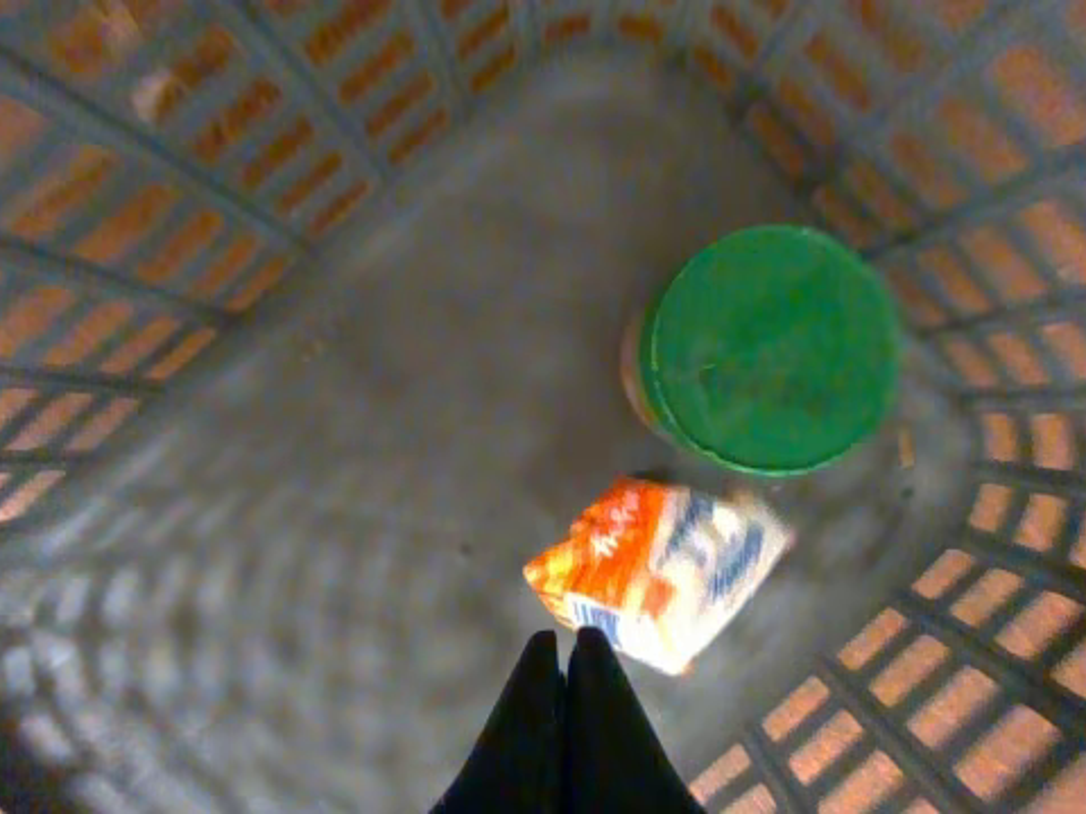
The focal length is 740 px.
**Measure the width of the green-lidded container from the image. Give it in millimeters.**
Roughly 61 mm.

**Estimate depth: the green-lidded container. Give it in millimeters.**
Roughly 187 mm.

